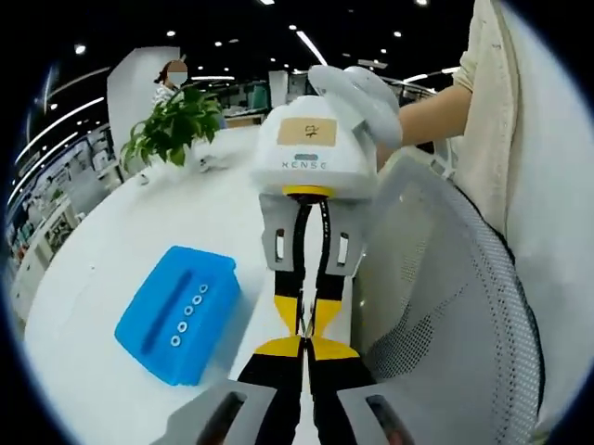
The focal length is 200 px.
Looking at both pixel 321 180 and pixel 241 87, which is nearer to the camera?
pixel 321 180

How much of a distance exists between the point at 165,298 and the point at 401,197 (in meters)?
0.394

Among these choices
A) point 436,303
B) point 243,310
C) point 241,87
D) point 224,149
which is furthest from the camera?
point 241,87

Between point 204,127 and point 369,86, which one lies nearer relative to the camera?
point 369,86

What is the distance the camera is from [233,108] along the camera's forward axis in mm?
3839

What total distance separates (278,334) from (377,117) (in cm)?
22.6

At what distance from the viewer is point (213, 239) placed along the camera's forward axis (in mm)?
337

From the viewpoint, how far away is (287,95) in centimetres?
387.4

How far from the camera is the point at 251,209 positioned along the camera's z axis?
0.411m

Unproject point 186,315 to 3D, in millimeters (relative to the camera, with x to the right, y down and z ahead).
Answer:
(-167, 103, 215)

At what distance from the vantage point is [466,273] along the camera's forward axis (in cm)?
15.2

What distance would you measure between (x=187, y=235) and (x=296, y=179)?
1.177 ft

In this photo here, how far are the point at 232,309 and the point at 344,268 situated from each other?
16.7 centimetres

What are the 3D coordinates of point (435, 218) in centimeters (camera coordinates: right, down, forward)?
(16.4, -2.9, 21.2)

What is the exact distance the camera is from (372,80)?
0.064 metres

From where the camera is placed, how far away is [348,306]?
239 millimetres

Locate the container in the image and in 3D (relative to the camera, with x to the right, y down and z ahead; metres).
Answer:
(177, 316), at (-0.181, 0.105, 0.212)

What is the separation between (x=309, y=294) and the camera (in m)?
0.255
